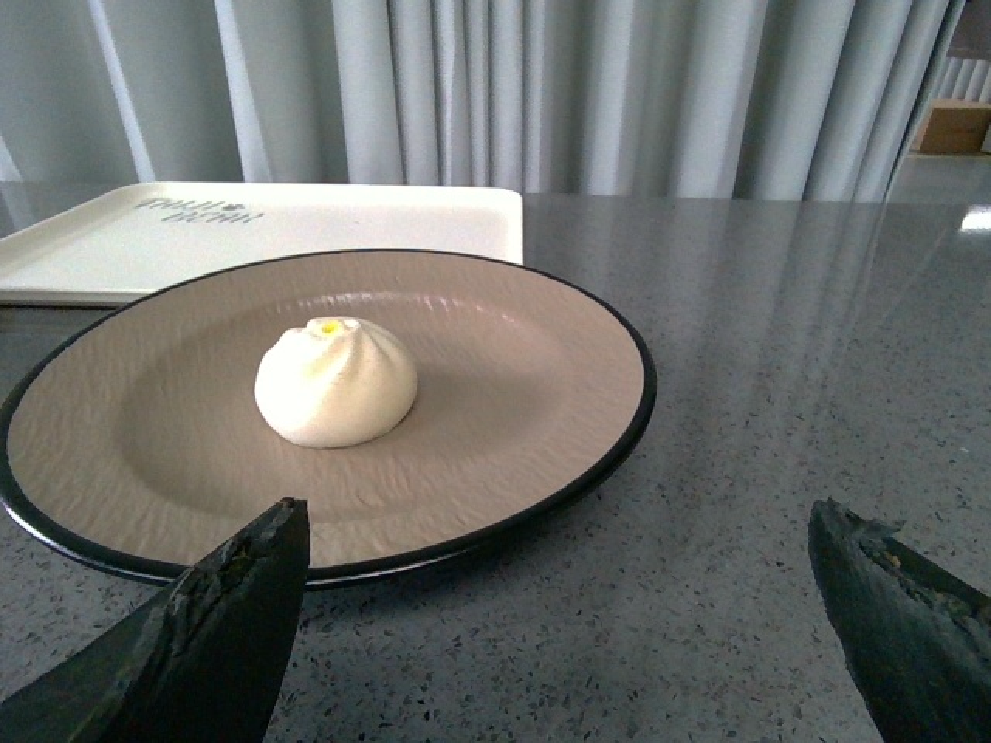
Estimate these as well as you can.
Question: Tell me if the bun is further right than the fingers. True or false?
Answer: false

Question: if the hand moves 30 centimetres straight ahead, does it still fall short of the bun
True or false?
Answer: false

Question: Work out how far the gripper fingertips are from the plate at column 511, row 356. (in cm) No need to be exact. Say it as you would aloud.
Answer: seventeen centimetres

